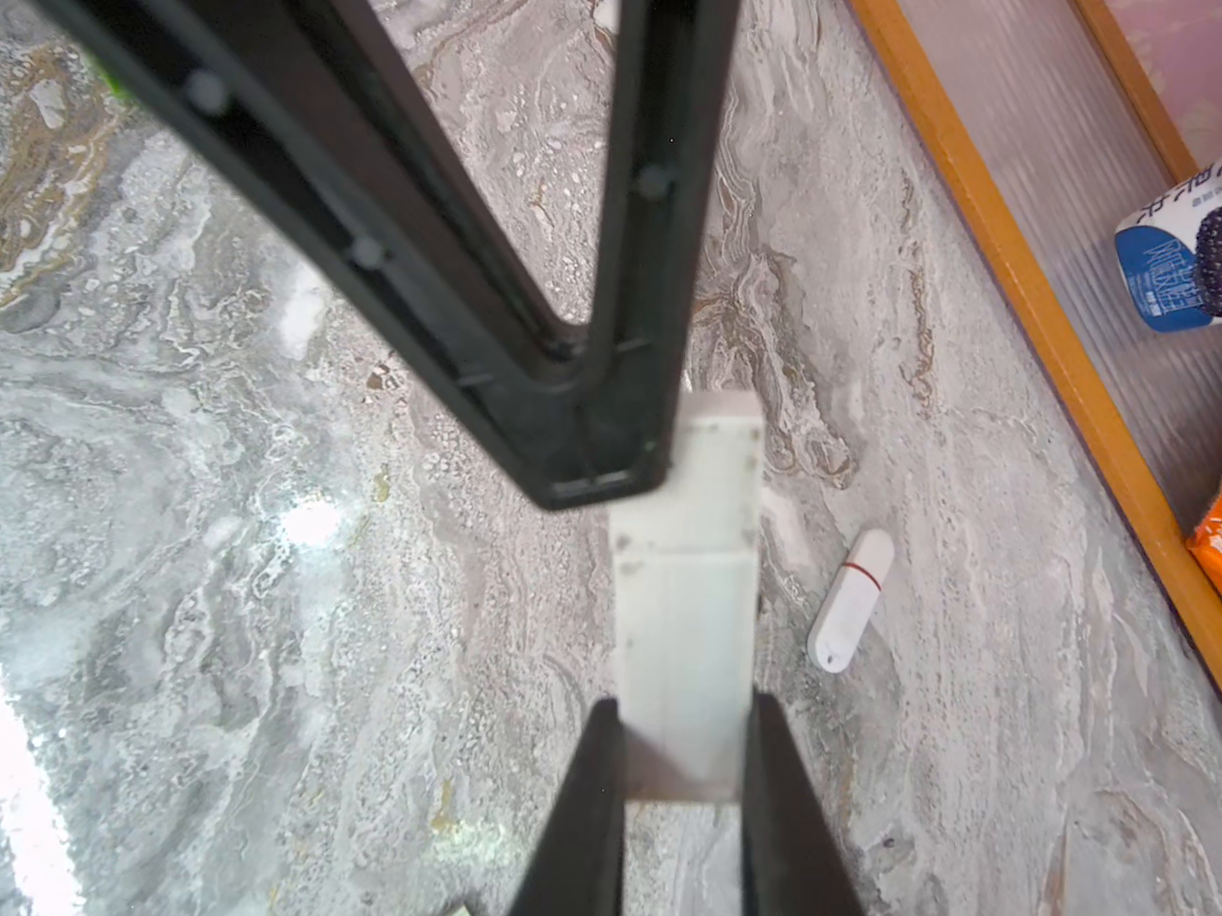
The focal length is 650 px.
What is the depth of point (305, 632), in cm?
20.1
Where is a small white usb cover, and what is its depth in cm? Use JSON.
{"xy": [860, 579], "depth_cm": 26.7}
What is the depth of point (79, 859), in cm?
17.1
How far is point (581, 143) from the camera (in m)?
0.274
